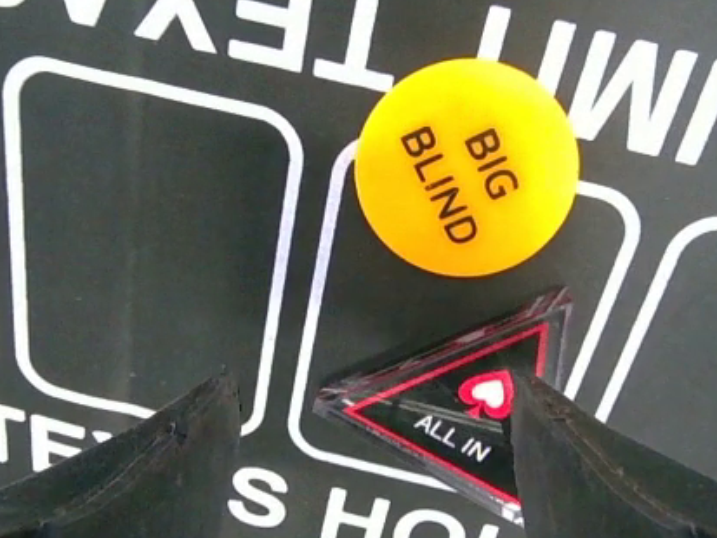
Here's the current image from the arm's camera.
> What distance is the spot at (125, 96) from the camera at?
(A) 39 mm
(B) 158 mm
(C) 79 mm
B
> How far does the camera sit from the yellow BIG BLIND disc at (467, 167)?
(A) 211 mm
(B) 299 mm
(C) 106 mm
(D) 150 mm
D
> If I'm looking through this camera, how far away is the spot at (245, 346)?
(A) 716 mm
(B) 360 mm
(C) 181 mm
C
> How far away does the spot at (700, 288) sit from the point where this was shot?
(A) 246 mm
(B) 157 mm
B
